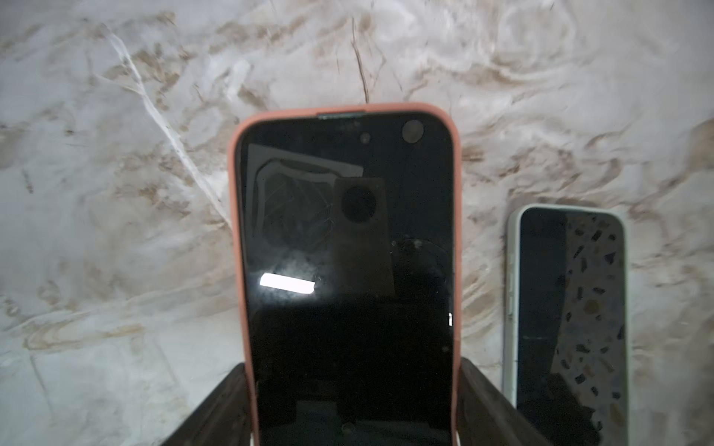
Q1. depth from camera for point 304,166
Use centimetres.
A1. Looks like 7.8 centimetres.

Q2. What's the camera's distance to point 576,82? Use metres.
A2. Approximately 0.184 metres.

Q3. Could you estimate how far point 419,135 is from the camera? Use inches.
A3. It's about 3.0 inches away.

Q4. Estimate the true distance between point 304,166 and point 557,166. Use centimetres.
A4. Around 19.1 centimetres, point to point.

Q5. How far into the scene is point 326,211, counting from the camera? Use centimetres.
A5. That's 7.7 centimetres.

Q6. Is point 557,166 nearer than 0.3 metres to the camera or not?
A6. Yep

